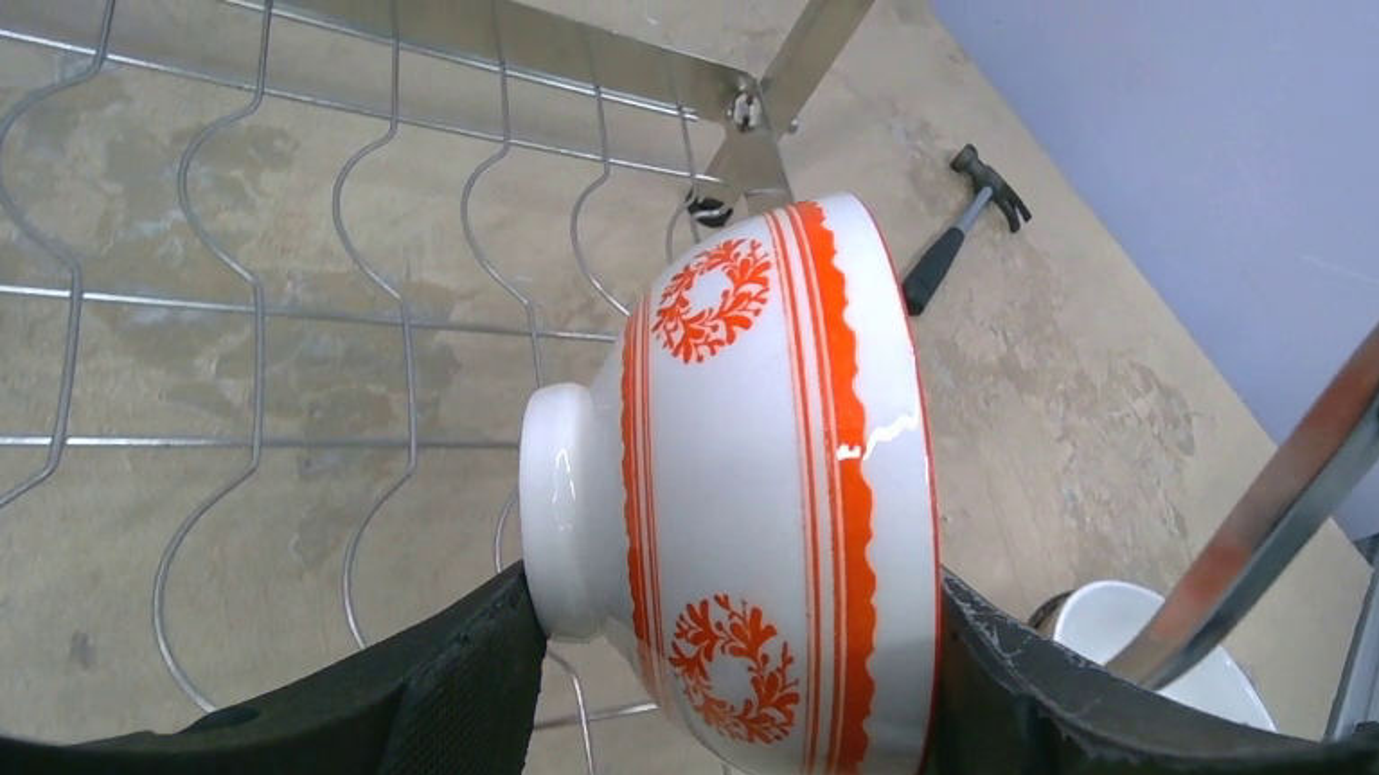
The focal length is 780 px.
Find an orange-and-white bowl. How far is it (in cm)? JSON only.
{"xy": [727, 502], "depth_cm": 10.1}
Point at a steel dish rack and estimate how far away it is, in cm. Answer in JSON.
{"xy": [256, 349], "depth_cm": 25.2}
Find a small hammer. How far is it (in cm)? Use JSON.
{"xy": [993, 189], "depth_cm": 50.9}
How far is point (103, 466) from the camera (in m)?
0.219
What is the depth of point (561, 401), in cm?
12.3
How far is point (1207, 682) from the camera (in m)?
0.308
